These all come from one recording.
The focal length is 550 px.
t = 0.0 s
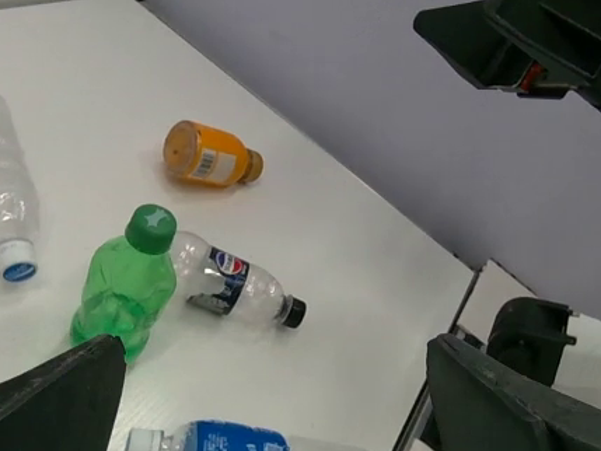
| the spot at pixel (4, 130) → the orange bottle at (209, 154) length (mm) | 200 |
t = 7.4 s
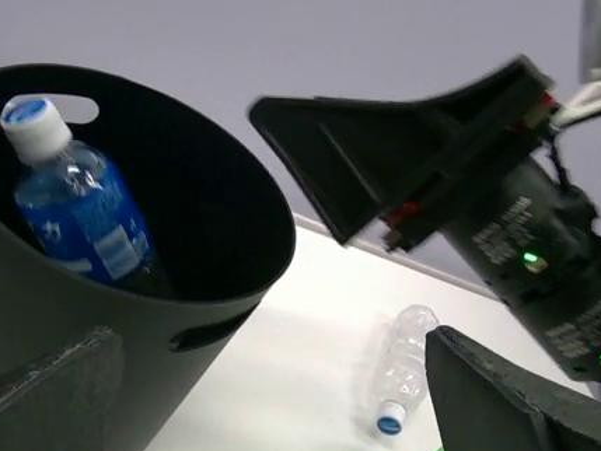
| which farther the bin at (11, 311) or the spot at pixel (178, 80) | spot at pixel (178, 80) |
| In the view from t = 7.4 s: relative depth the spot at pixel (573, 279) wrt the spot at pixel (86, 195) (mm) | -87 |
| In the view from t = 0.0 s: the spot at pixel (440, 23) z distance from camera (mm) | 414 |
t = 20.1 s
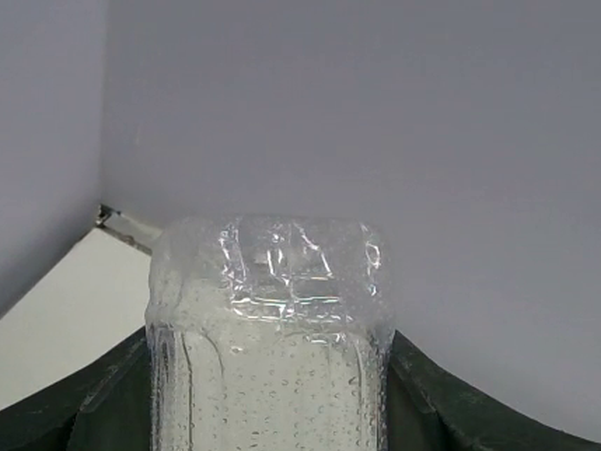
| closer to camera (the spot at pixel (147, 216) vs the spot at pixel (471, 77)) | spot at pixel (471, 77) |
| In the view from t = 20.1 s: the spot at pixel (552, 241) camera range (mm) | 475 |
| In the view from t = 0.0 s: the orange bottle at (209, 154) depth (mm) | 610 |
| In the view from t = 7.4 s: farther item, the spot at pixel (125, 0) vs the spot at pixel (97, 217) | spot at pixel (125, 0) |
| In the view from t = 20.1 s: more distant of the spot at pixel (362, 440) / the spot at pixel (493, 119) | spot at pixel (493, 119) |
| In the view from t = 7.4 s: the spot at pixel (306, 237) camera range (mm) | 824 |
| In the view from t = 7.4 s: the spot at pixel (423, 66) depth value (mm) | 752 |
